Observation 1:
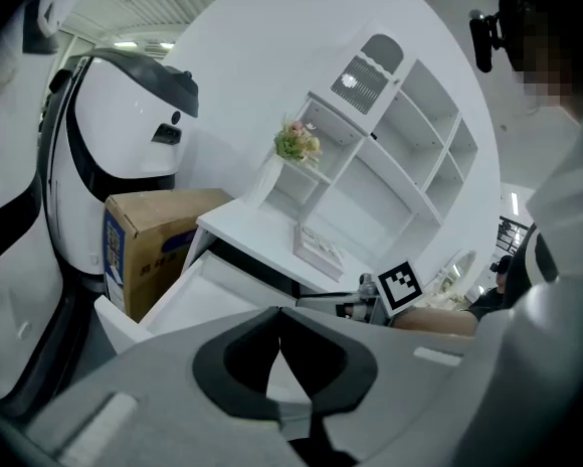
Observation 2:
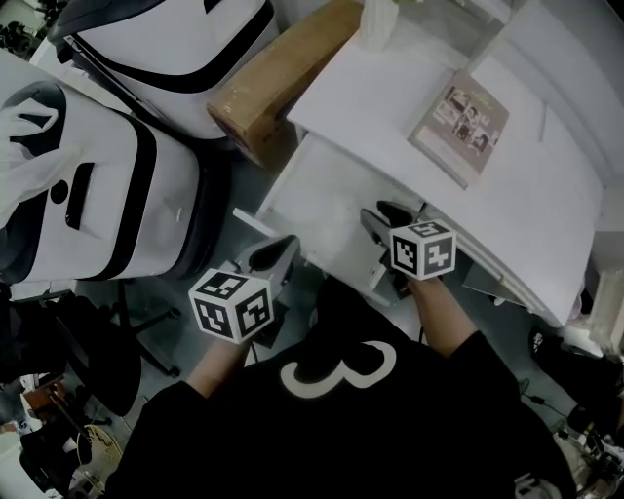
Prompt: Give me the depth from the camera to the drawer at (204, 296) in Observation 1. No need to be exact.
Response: 0.36 m

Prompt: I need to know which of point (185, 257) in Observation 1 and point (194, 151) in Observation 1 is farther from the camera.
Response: Point (194, 151) in Observation 1

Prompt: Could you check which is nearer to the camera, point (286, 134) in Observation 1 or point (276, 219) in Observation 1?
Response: Point (286, 134) in Observation 1

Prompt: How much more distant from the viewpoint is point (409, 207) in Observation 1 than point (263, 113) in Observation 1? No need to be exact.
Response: 0.20 m

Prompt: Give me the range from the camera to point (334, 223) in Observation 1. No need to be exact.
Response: 0.96 m

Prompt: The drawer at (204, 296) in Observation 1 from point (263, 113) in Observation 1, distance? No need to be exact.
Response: 0.95 m

